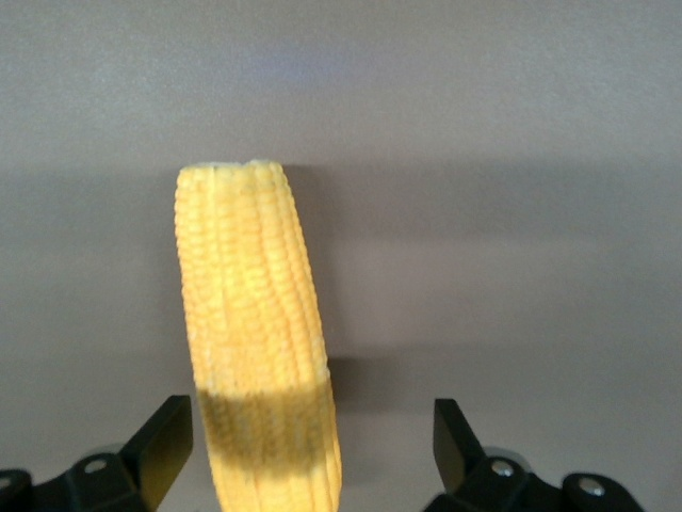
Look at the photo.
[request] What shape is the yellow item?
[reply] Long, slightly tapered cylinder
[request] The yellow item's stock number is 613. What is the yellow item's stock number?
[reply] 613
[request] Camera-to-point at (x=50, y=454) range?
[reply] Somewhere near 19.3 centimetres.
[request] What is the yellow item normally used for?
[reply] Eating as food
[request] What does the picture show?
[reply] A yellow corn cob against a plain grey surface, with two black gripper fingers at the lower edges.
